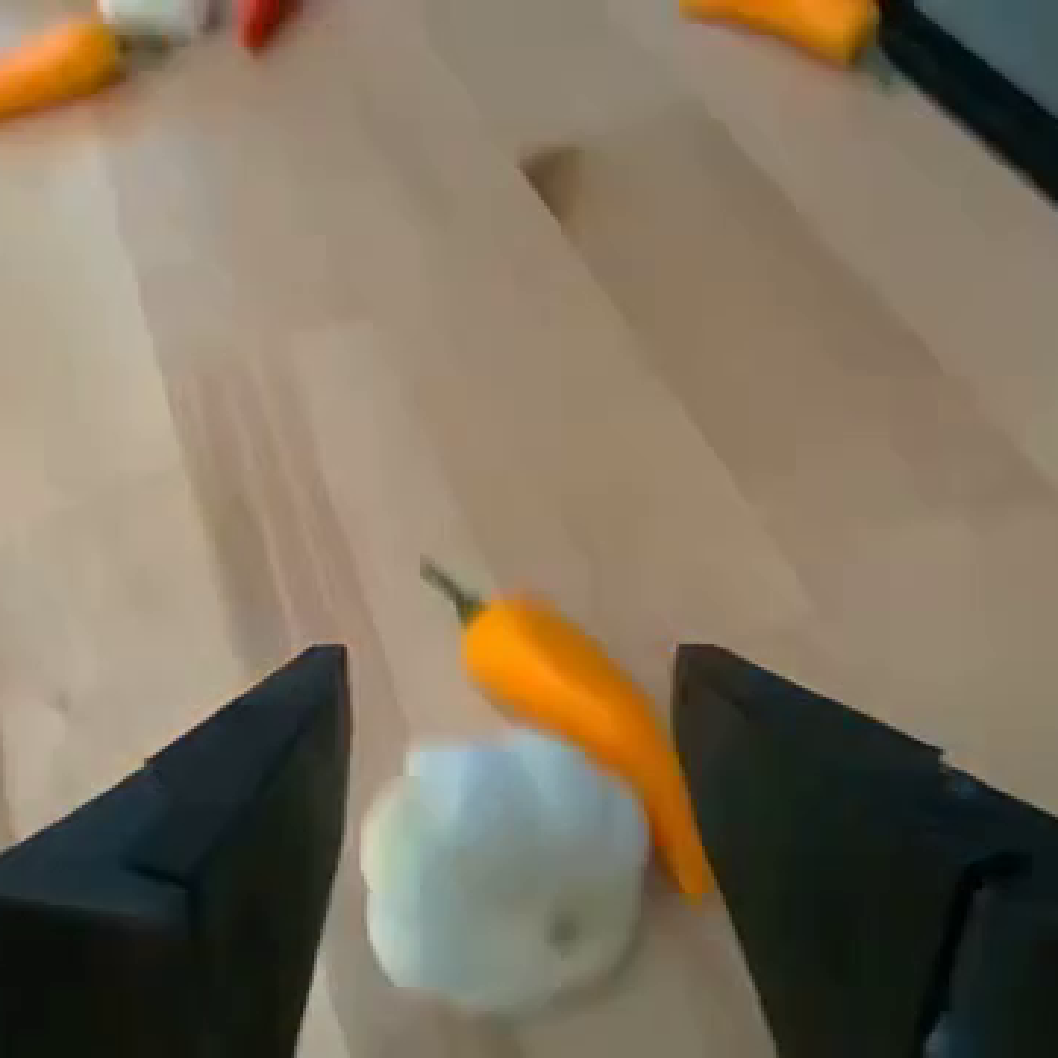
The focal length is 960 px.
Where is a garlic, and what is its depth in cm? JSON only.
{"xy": [501, 833], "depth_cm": 11.4}
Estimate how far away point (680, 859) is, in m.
0.134
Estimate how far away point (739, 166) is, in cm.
21.5
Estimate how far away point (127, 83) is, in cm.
27.1
